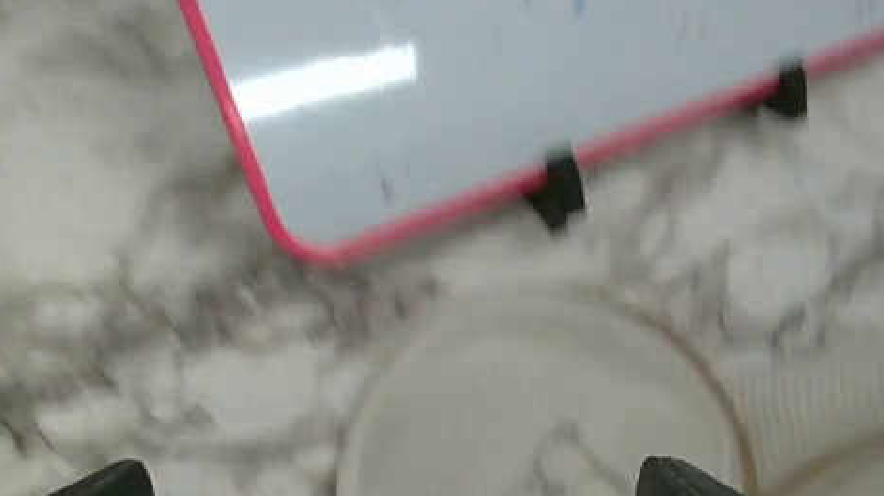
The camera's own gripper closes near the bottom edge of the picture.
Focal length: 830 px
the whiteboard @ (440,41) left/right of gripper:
right
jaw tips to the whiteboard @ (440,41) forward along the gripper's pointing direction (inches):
9.4
